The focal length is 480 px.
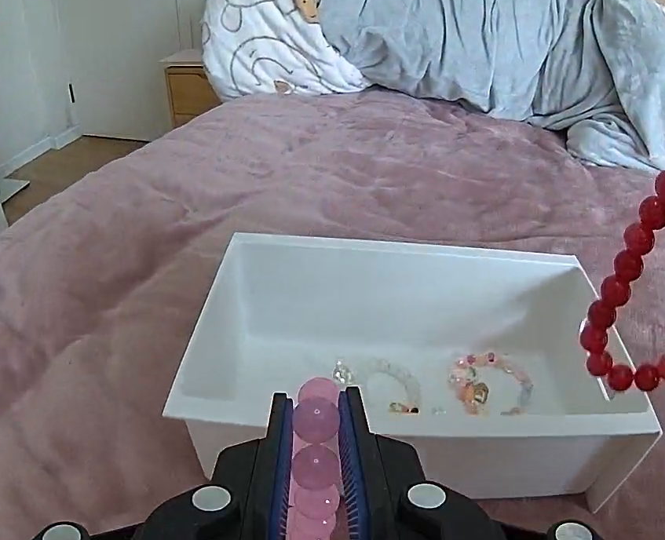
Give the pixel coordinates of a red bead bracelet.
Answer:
(621, 282)

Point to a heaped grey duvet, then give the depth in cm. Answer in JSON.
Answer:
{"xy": [475, 27], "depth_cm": 85.5}

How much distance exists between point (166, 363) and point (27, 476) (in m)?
0.152

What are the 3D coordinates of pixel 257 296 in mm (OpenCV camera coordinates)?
(-62, 22, 402)

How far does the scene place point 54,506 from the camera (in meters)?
0.264

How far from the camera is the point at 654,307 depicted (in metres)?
0.450

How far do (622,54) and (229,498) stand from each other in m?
0.936

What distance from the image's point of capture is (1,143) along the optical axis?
6.338 feet

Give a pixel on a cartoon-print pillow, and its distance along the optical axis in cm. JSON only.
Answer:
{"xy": [255, 19], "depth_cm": 88.6}

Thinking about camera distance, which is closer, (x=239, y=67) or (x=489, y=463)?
(x=489, y=463)

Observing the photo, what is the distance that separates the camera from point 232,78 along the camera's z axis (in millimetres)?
953

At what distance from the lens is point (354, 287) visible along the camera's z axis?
0.393 meters

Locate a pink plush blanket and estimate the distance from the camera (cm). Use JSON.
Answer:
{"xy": [4, 372], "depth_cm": 34.0}

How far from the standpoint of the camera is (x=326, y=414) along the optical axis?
4.57 inches

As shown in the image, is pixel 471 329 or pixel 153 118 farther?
pixel 153 118

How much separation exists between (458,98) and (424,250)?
2.324ft

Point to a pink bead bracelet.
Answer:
[314,450]

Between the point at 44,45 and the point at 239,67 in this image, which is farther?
the point at 44,45

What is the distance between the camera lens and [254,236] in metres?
0.383

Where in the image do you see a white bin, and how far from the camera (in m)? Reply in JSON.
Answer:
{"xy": [224, 325], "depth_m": 0.351}

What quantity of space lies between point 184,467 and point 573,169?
0.747 metres

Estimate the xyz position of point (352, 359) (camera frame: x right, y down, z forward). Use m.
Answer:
(0.018, 0.076, 0.408)

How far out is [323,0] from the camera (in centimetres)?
85.9
